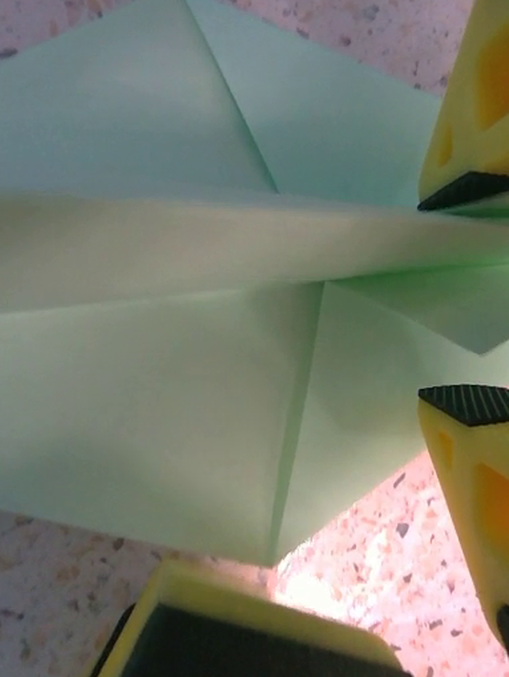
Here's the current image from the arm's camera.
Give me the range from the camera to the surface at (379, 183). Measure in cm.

10.6

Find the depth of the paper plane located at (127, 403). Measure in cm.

10.0

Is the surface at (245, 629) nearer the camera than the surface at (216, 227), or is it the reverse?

surface at (245, 629)

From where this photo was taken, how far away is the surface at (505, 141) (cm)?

6.0

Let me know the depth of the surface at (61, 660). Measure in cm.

10.2

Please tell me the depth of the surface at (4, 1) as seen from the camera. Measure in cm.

9.5

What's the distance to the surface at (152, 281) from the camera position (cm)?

10.0

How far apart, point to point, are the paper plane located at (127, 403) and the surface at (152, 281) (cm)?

2.4

